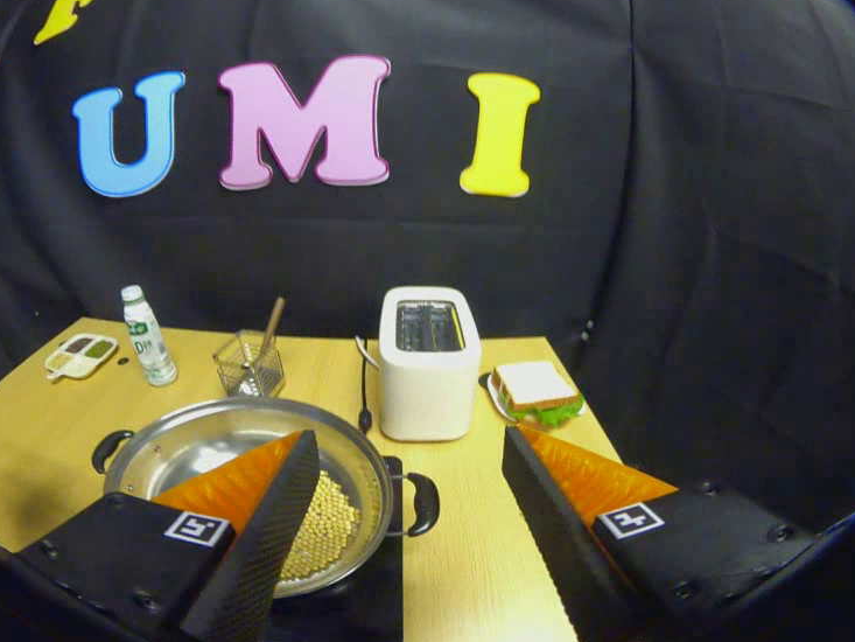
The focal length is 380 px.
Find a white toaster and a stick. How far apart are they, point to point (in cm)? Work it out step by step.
White toaster: pixel (427, 362), depth ≈ 42.1 cm
Stick: pixel (273, 321), depth ≈ 58.5 cm
Gap in the image plane ≈ 24.3 cm
Depth gap = 58.5 - 42.1 = 16.4 cm
Straight-line distance = √(gap in the image plane² + depth gap²) = √(24.3² + 16.4²) = 29.3 cm
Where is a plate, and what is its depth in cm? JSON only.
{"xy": [497, 400], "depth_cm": 53.8}
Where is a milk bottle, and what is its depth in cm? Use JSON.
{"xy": [149, 320], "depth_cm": 52.4}
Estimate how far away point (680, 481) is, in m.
0.624
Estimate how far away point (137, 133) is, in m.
0.645
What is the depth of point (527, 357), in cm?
67.4
